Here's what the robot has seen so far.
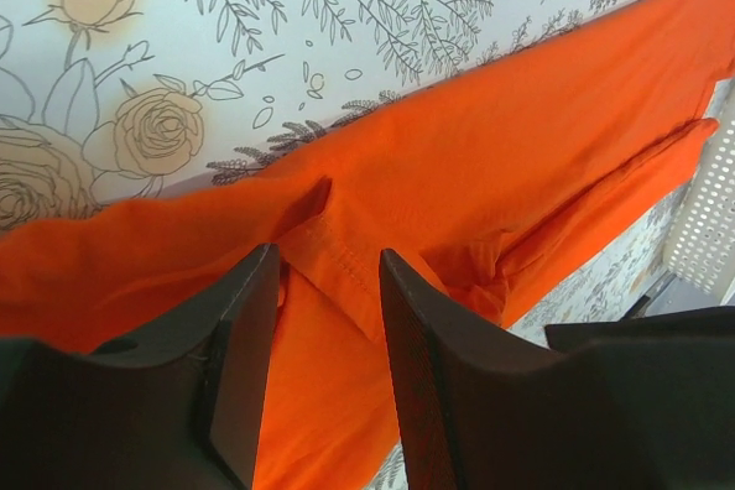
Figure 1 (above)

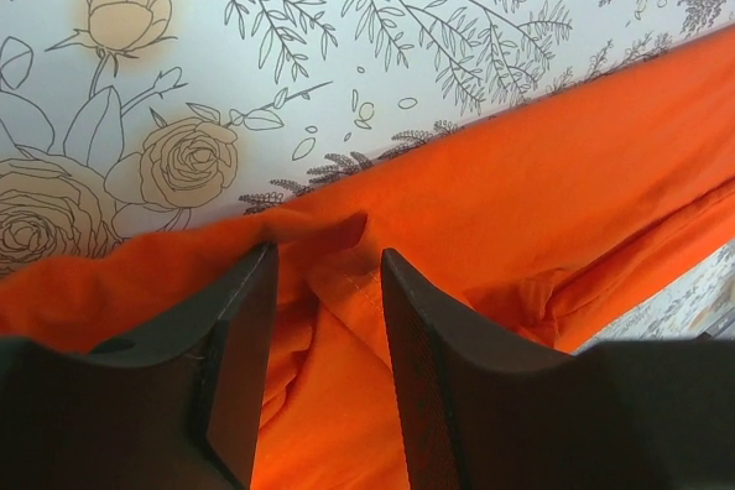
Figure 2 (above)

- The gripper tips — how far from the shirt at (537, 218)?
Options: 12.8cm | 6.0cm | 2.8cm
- 12.8cm
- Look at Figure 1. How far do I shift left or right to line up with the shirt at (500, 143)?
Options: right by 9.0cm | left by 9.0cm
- right by 9.0cm
